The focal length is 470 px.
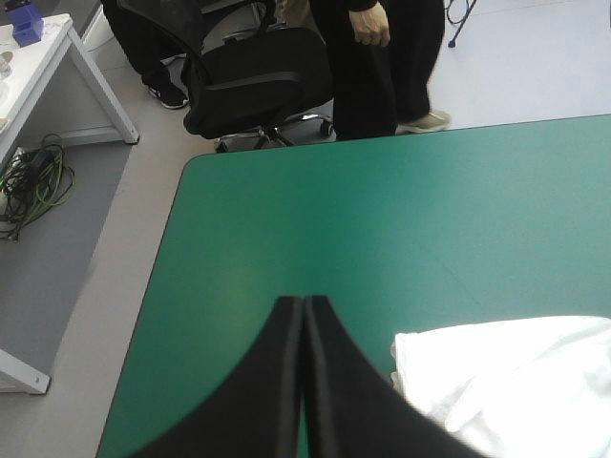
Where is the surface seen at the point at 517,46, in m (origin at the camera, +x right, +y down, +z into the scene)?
(0.999, -0.738, 2.205)

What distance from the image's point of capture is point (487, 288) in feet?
1.791

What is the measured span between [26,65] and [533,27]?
2.185m

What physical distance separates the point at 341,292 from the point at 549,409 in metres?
0.242

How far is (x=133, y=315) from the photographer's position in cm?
162.1

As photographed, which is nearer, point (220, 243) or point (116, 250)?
point (220, 243)

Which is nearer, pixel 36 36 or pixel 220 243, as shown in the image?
pixel 220 243

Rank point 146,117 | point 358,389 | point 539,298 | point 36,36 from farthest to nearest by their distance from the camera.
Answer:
1. point 146,117
2. point 36,36
3. point 539,298
4. point 358,389

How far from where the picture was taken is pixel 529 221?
59.1cm

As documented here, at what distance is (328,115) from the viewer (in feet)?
6.808

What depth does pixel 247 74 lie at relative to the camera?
1.466 meters

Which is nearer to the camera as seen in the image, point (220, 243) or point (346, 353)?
point (346, 353)

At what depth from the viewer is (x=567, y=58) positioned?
208.4cm

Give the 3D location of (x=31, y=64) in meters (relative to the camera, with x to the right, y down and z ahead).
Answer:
(-0.949, -0.496, 1.673)

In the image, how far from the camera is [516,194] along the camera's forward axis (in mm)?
621

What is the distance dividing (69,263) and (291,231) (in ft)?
4.876

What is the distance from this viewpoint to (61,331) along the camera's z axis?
1.644 m

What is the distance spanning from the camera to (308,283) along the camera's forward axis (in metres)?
0.597

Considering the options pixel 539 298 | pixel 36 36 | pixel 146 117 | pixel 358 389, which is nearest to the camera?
pixel 358 389

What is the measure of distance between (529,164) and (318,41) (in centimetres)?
101.8

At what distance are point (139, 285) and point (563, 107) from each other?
1.774m

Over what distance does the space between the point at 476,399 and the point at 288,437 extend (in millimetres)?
471

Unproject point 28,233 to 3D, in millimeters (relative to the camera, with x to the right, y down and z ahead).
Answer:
(-1147, 117, 2001)
